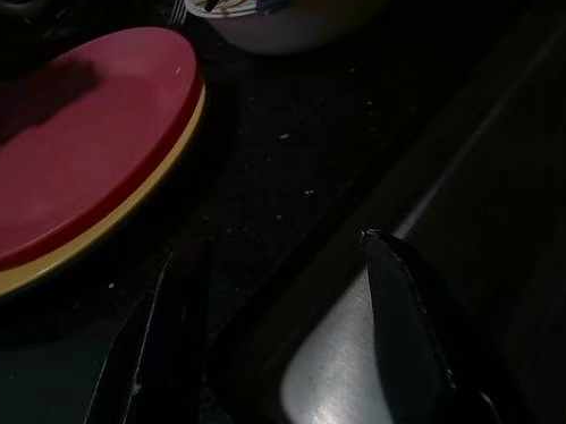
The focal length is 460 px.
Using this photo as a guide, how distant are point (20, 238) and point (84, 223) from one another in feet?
0.121

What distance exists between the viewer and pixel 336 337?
181 mm

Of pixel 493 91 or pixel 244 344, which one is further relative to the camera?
pixel 493 91

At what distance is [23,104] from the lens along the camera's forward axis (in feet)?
1.067

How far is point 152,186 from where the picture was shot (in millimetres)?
213

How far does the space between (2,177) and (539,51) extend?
333mm

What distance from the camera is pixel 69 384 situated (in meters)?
0.174

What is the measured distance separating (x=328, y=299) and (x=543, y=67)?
0.619ft

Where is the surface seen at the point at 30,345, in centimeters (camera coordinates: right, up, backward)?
(-11.0, -5.8, -19.4)

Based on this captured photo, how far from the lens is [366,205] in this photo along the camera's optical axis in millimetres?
206

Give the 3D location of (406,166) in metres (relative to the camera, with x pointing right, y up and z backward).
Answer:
(0.057, 0.022, -0.217)

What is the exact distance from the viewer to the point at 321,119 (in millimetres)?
236

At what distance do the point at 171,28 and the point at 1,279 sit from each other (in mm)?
270

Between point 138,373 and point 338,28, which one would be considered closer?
point 138,373

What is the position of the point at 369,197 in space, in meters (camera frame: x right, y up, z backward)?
(0.038, 0.007, -0.207)

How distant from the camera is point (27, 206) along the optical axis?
9.90 inches

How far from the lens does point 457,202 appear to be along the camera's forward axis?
0.228 metres

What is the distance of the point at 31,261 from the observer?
0.209 meters

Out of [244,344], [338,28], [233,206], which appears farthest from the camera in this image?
[338,28]

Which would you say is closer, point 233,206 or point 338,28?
point 233,206

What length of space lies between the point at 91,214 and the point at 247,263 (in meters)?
0.082

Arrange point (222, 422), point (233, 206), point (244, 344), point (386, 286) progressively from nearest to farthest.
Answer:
point (386, 286) < point (222, 422) < point (244, 344) < point (233, 206)
